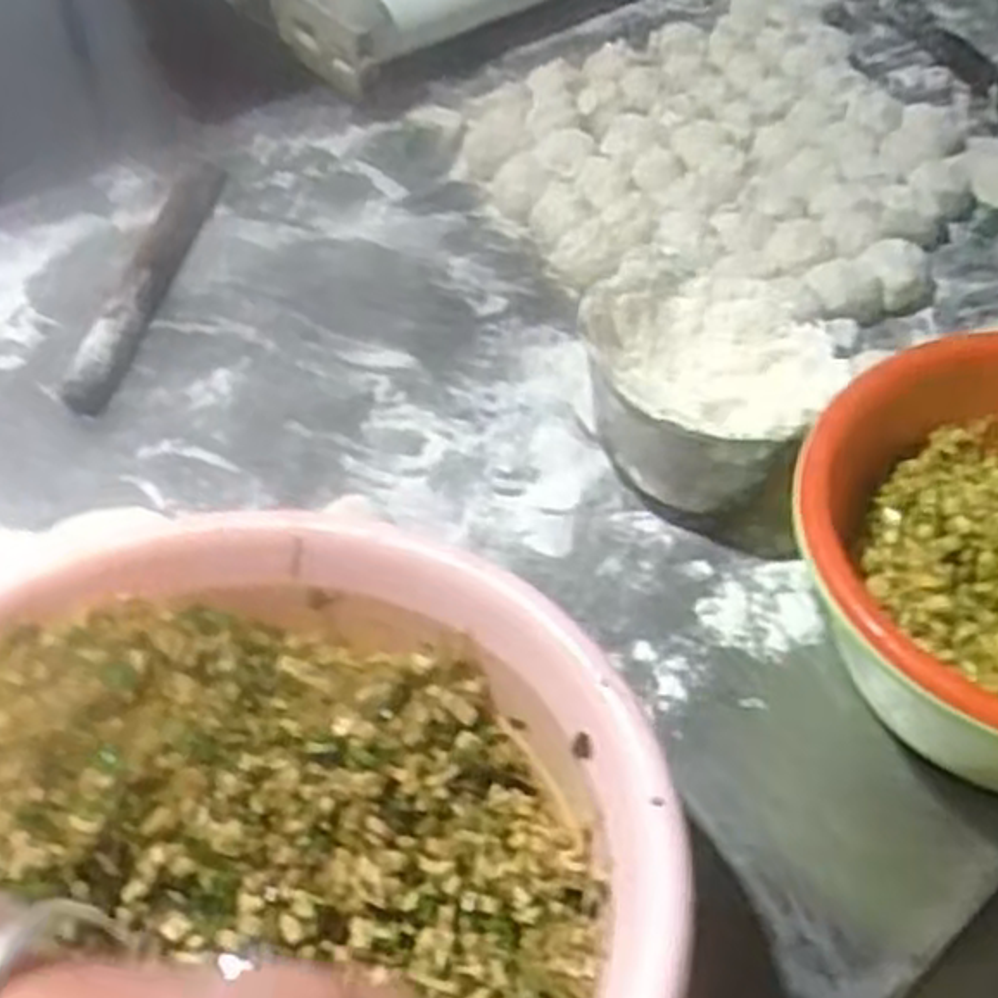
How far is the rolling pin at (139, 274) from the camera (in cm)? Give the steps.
Edge pixels: (214, 162), (73, 412)
Actual size ~ 19.6 cm
Size in pixels = sqrt((214 - 73)**2 + (412 - 162)**2) = 287 px
Focal length ~ 1230 px
Distance from the camera = focal length * actual size / size in pixels = 1230 * 19.6 / 287 = 84.0 cm
